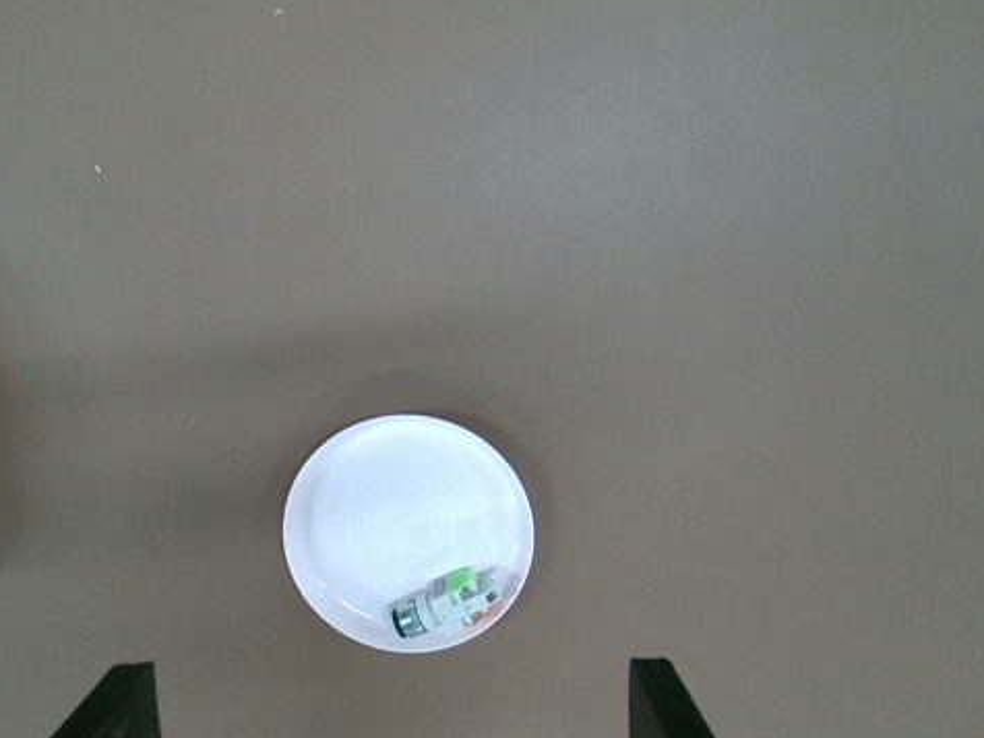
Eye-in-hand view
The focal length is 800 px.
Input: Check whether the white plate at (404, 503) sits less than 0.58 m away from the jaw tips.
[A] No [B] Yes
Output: [B]
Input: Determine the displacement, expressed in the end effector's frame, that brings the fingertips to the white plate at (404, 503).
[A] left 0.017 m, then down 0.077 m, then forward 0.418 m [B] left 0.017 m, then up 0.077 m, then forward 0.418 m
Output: [A]
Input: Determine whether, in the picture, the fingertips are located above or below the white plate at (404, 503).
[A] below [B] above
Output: [A]
